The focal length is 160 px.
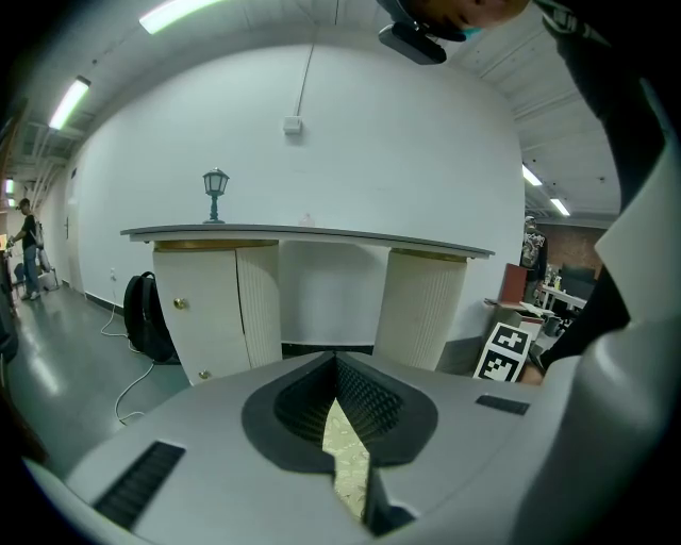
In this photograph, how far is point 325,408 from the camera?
0.293ft

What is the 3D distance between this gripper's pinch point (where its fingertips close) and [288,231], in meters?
0.233

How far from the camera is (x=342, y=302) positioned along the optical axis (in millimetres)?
907

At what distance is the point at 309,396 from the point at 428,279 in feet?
1.524

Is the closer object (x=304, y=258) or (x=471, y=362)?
(x=304, y=258)

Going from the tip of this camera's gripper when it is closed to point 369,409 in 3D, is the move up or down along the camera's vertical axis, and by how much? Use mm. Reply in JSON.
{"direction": "down", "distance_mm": 19}

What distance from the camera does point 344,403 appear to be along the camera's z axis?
8.9 cm

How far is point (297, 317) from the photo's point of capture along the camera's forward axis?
0.906m

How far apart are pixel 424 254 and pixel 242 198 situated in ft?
2.922

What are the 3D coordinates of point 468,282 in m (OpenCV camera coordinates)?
(0.934, 0.075, 0.947)

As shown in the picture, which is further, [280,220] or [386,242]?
[280,220]

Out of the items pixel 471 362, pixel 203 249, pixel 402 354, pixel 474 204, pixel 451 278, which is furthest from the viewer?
pixel 471 362

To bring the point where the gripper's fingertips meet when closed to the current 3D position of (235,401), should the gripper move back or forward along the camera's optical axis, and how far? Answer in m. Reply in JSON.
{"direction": "back", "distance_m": 0.062}

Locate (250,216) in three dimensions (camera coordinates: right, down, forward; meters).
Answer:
(-0.456, -0.295, 0.770)

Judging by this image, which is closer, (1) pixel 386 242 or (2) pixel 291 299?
(1) pixel 386 242

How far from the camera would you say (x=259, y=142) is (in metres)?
0.681

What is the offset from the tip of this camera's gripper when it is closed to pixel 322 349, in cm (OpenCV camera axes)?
(-9.4, 44.1, 85.0)

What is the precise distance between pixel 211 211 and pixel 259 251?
233mm

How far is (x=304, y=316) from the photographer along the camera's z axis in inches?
35.78

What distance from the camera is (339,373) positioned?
0.095 m

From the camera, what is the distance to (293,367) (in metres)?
0.084

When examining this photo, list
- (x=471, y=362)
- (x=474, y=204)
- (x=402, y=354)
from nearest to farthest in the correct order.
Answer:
(x=402, y=354) < (x=474, y=204) < (x=471, y=362)

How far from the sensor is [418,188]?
2.653 feet

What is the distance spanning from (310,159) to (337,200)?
26.9 centimetres

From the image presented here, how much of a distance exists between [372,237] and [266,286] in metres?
0.321

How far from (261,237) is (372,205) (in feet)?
2.284

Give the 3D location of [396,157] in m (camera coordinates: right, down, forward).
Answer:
(0.336, -0.648, 0.759)
